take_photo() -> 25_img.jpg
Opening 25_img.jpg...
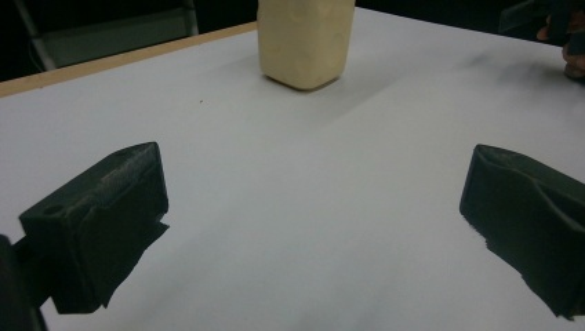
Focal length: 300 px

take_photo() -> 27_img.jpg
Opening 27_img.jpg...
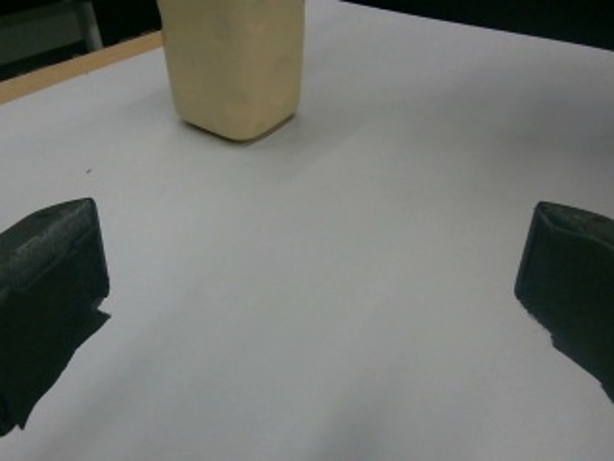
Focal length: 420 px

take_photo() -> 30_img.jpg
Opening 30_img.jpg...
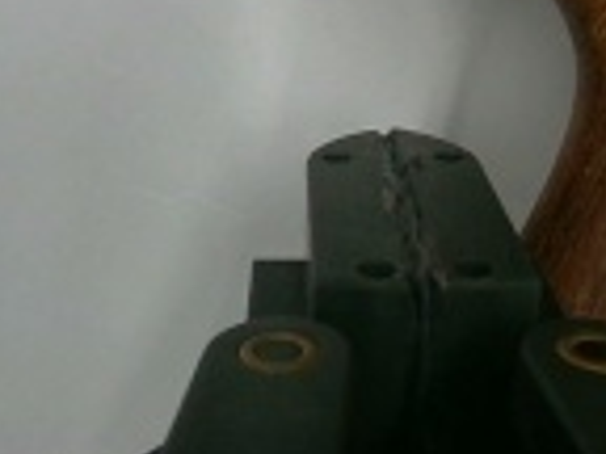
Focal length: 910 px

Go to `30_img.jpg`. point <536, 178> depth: 4.7 inches
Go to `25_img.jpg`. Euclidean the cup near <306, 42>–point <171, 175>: 6.9 inches
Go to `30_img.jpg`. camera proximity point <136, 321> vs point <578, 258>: Point <578, 258>
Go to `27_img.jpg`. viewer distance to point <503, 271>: 9.0 inches
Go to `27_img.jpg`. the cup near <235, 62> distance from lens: 10.2 inches
